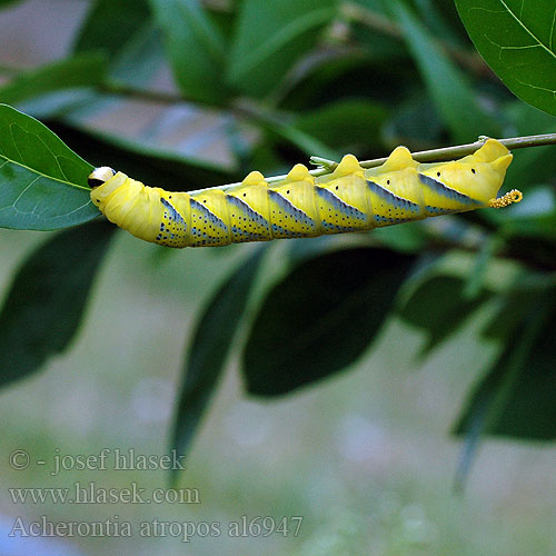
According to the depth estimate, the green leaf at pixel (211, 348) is 37 cm from the camera.
